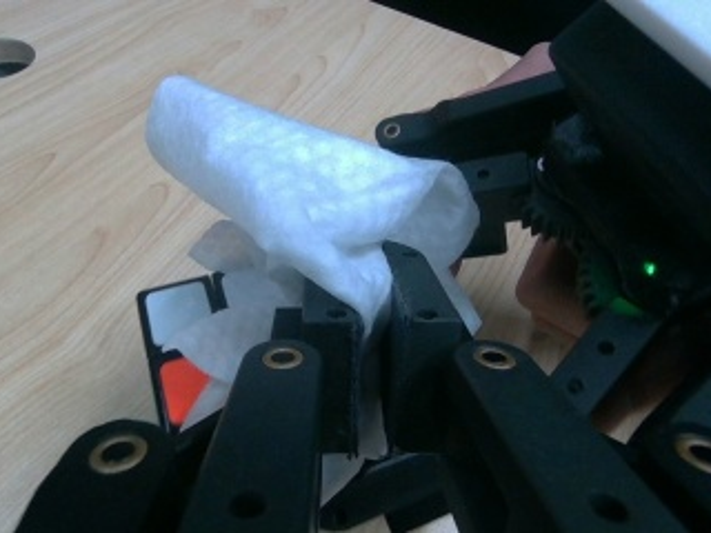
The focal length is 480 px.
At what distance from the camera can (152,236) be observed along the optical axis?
22.7cm

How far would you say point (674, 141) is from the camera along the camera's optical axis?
0.279 feet

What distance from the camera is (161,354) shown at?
159 millimetres

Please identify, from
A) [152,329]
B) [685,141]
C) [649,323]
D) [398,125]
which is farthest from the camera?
[152,329]

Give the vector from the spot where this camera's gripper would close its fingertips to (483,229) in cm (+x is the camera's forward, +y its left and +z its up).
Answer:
(3.6, -3.8, 1.9)

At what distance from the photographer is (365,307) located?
0.285 ft

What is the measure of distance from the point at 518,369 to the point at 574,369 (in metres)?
0.04

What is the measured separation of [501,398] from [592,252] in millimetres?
68

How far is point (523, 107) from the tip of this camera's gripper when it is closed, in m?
0.07

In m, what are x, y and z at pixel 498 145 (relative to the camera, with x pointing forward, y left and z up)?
(0.139, -0.040, 0.034)

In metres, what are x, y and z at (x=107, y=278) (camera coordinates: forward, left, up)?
(0.209, 0.112, -0.006)

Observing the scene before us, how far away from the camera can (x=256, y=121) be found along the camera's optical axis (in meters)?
0.09

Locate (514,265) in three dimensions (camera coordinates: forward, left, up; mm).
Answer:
(253, -80, 1)

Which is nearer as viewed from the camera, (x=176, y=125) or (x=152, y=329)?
(x=176, y=125)

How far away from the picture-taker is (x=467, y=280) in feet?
0.79

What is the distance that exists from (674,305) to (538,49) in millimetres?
90

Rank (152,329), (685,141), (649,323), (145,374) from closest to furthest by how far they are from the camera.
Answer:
1. (685,141)
2. (649,323)
3. (152,329)
4. (145,374)

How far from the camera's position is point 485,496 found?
0.211 ft

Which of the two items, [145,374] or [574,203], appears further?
[145,374]

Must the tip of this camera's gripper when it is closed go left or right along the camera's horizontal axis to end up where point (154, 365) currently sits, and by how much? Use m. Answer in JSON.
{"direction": "left", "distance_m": 0.068}

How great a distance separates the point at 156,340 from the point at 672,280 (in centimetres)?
14.6

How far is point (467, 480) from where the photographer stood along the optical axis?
69 mm

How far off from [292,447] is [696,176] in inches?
3.08

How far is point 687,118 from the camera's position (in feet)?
0.28

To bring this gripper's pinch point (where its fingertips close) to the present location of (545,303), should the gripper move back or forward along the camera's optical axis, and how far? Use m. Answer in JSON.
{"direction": "forward", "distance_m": 0.054}

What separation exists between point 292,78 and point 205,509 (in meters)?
0.32

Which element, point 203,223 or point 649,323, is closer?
point 649,323
